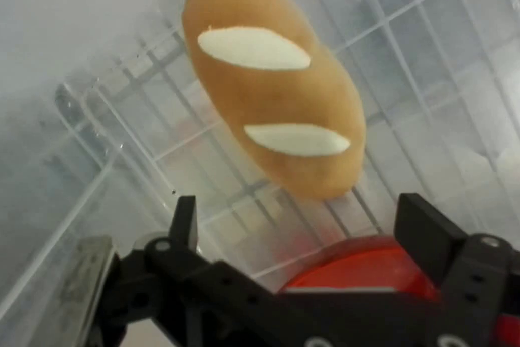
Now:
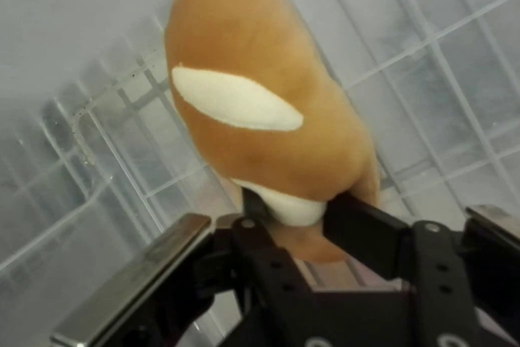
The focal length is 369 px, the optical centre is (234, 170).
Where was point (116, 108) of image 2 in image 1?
[121, 85]
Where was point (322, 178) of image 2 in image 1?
moved
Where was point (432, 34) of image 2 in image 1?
[384, 17]
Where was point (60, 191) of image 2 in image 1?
[81, 162]
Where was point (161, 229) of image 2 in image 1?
[170, 186]
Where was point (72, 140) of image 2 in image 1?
[81, 115]
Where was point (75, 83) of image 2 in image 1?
[80, 65]
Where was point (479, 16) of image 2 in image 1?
[418, 4]
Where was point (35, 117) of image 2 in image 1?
[47, 99]
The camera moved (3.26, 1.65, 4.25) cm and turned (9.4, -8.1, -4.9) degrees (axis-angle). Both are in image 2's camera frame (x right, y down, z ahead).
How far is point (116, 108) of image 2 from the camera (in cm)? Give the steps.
Match in image 1: (121, 85)
Lens distortion: small
With the camera's turn undone = (121, 85) rotated by (-9.4, 8.1, 4.9) degrees = (183, 142)
Parallax in x = 183 - 116 = 67 px
Pixels from centre = 183 - 234 = -51 px
Depth = (focal length * move right - pixels from centre * move ahead) / parallax = (369 * 3.26 - (-51) * 4.25) / 67 = (1202.94 - (-216.75)) / 67 = 1419.69 / 67 = 21.2 cm
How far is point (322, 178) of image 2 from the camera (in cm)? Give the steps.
Match in image 1: it moved, so can't triangulate
Depth by eye ≈ 13.2 cm
